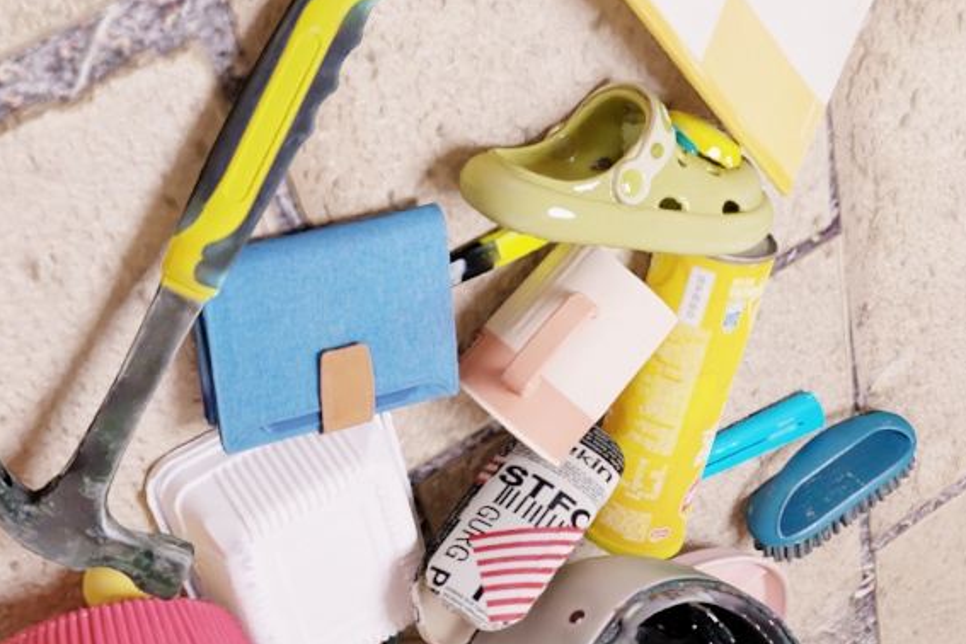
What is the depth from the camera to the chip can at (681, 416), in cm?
94.0
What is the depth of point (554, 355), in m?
0.804
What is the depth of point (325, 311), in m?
0.762
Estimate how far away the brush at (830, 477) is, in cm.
110.2
